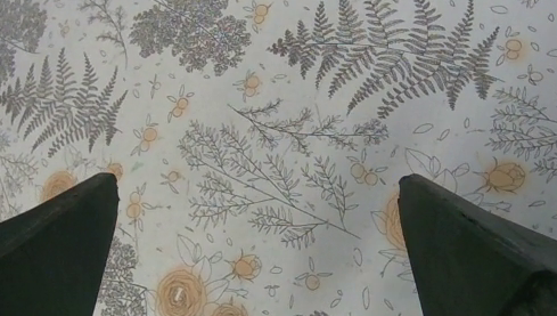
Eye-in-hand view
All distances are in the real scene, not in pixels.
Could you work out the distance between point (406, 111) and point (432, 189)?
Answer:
20.7 centimeters
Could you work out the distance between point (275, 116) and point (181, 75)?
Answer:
9.2 centimeters
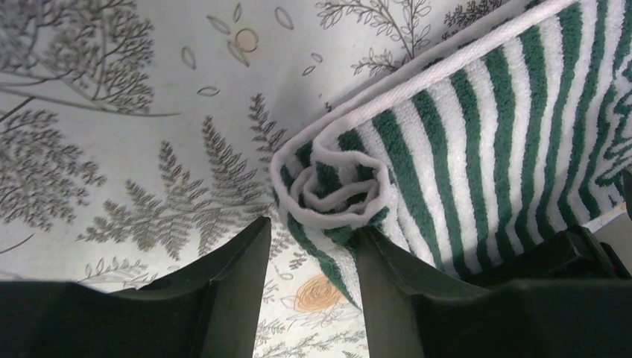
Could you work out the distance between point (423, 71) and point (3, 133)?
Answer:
14.1 centimeters
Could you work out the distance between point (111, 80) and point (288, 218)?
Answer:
7.9 centimeters
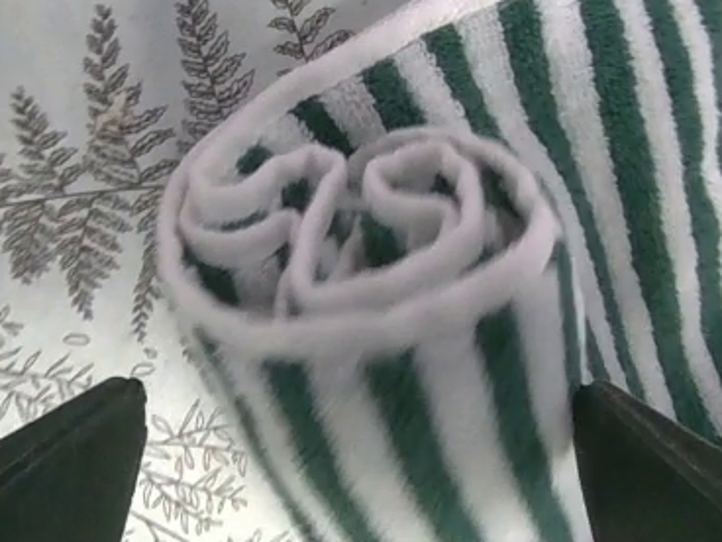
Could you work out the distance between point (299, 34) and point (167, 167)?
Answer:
3.7 centimeters
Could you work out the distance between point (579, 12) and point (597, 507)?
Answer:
10.6 centimeters
